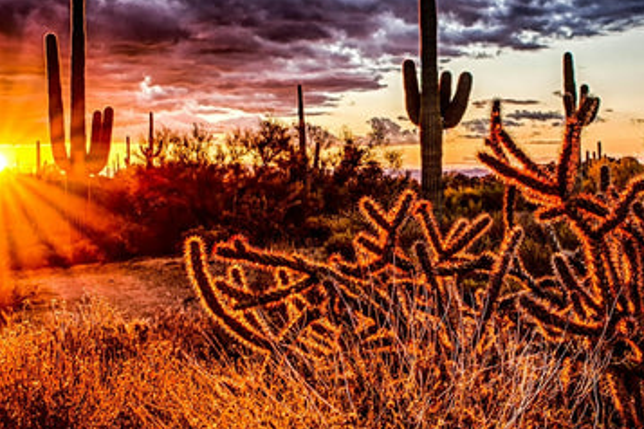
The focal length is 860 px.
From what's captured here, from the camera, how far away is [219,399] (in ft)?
13.5

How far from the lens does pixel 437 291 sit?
3453 mm

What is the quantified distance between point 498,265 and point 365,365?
0.75m

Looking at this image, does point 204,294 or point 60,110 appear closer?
point 204,294

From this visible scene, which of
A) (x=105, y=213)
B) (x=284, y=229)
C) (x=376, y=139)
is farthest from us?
(x=376, y=139)

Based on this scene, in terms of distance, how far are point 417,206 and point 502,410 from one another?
93 cm

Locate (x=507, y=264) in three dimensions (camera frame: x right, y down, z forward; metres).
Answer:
(0.67, 0.18, 3.07)

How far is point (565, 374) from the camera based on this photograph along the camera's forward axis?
9.83ft

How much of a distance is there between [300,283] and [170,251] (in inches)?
723

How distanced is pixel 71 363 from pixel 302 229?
14.7 m

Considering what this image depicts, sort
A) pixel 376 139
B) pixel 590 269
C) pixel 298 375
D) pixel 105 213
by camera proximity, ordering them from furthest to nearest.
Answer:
pixel 376 139
pixel 105 213
pixel 298 375
pixel 590 269

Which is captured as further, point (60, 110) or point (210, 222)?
point (60, 110)

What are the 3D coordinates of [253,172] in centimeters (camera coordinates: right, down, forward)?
(-176, -112, 2318)

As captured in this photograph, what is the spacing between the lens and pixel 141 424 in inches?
182

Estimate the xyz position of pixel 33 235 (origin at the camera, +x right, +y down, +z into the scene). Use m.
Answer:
(-7.05, 0.50, 22.56)

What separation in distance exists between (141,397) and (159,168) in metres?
19.5

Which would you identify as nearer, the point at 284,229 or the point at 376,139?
the point at 284,229

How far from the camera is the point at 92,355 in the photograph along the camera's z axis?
6139 mm

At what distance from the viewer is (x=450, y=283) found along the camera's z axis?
3.55 metres

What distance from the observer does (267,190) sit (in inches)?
855

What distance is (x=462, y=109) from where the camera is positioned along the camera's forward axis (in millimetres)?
16009

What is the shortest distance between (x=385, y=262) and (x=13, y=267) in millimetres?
18044

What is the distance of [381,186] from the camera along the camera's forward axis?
82.9 ft
